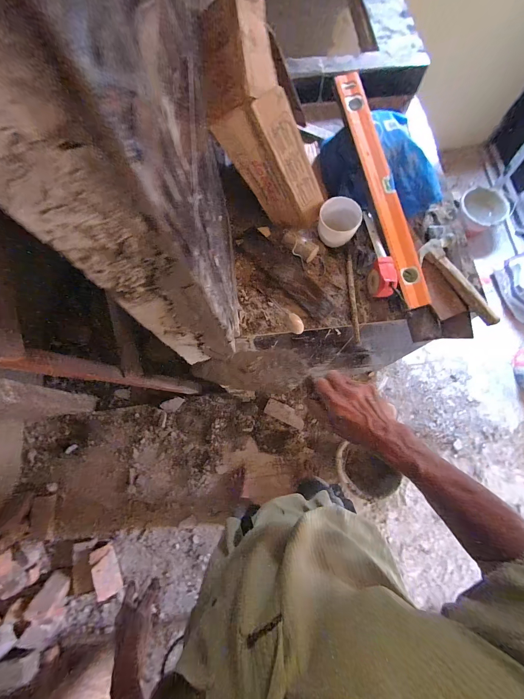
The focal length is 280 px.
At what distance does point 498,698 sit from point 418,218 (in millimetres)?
820

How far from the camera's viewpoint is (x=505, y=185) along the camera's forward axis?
1.541 m

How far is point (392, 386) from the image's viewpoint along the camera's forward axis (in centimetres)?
136.1

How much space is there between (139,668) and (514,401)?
190.2 cm

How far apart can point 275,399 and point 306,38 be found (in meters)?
1.580

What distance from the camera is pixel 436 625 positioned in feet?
0.815

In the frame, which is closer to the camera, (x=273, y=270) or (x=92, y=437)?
(x=273, y=270)

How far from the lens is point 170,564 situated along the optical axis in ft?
3.866

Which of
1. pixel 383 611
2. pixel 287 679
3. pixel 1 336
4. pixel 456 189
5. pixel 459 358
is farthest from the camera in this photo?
pixel 456 189

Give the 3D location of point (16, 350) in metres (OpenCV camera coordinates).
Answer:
(-0.670, 0.002, 0.766)

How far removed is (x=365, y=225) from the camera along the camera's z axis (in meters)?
0.710

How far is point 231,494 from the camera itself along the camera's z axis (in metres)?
1.243

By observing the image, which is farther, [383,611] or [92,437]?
[92,437]

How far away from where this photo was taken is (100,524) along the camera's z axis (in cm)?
121.6

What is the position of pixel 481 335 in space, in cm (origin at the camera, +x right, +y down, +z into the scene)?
(109.1, -6.9, 139.6)

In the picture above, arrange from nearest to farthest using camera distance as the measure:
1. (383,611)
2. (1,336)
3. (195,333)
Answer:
(383,611) → (195,333) → (1,336)

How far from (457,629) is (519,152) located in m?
2.112

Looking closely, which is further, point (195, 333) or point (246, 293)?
point (246, 293)

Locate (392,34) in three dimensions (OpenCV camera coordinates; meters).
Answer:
(0.395, -0.956, 0.849)

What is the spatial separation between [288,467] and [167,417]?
613 mm

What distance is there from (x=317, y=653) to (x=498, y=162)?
7.583 feet

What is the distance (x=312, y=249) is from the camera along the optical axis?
0.672 metres

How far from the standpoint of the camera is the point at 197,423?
52.43 inches
